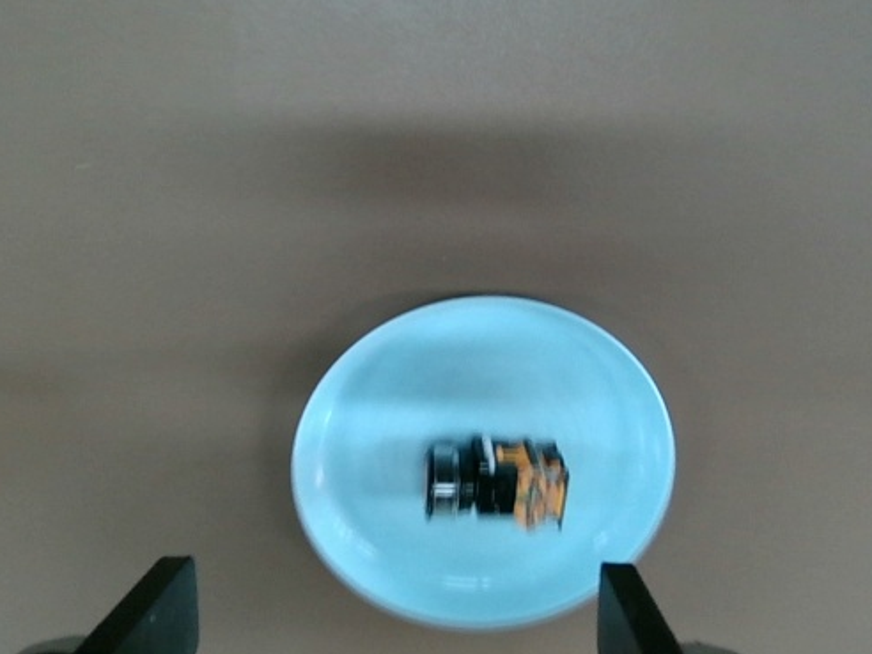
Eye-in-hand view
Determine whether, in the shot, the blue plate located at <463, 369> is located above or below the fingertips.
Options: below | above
above
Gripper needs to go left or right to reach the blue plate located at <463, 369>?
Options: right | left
right
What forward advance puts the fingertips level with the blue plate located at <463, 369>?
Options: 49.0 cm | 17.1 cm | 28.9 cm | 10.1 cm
17.1 cm
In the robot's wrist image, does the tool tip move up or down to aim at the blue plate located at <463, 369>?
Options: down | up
up
